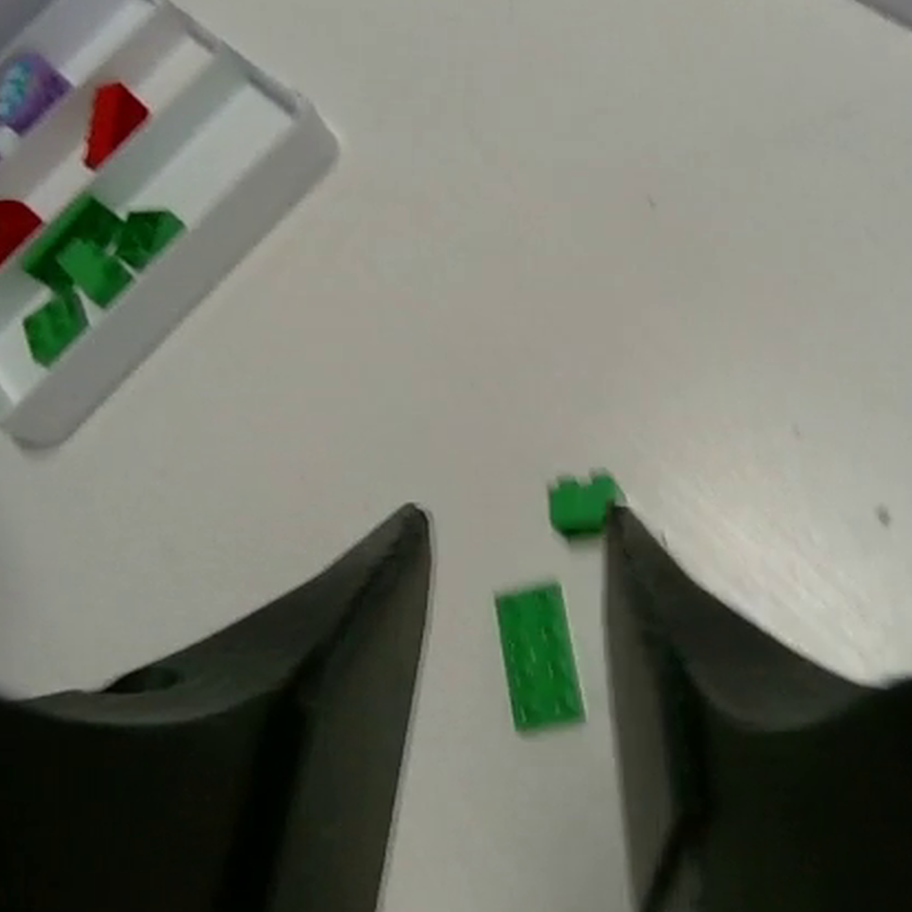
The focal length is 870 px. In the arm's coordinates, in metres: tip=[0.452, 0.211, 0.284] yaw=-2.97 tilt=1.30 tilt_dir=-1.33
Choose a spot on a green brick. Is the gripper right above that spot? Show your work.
Green brick: pixel (540, 666)
Going straight down, the gripper lands at: (681, 690)
Offset right in the picture ≈ -0.064 m
Offset up in the picture ≈ 0.011 m
Picture right, in the arm's axes = (cos(yaw), sin(yaw)) = (cos(-2.97), sin(-2.97)) = (-0.985, -0.171)
Picture up, in the arm's axes = (-sin(yaw), cos(yaw)) = (0.171, -0.985)
Move = offset right × picture right + offset up × picture up = -0.064 × (-0.985, -0.171) + 0.011 × (0.171, -0.985) = (0.065, 0.000) m
Target = tip + move = (0.452, 0.211) + (0.065, 0.000) = (0.517, 0.211) m
Length of the move = √(0.065² + 0.000²) = 0.065 m
Lined up (within 0.02 m)? 0.065 ≥ 0.02, so no
